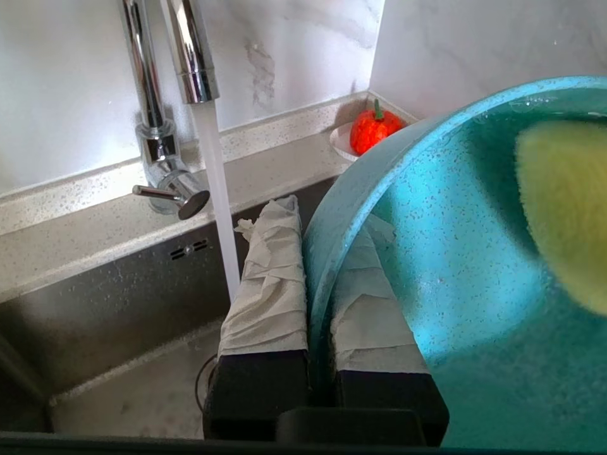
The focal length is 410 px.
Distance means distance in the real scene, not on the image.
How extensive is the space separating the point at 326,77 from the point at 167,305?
15.86 inches

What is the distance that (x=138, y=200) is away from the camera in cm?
51.4

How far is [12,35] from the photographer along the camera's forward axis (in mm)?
359

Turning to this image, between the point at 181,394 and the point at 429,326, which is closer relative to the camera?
the point at 429,326

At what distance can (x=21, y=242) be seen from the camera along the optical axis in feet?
1.460

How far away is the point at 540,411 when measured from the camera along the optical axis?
0.146 meters

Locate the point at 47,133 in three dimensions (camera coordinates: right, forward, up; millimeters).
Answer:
(-281, 427, 104)

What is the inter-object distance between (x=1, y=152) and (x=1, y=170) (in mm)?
22

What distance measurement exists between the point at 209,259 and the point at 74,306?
0.173 metres

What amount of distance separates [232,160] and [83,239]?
23.3 cm

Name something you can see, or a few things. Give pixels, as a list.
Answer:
- faucet (176, 57)

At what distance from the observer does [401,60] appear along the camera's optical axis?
608mm

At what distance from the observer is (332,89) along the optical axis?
640 mm

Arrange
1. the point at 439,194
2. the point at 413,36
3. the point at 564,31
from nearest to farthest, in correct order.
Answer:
the point at 439,194 → the point at 564,31 → the point at 413,36

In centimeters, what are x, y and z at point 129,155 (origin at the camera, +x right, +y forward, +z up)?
(-21.9, 50.1, 9.1)

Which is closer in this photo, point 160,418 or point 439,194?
point 439,194

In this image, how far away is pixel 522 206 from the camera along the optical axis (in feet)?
0.483

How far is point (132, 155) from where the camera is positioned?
504 millimetres
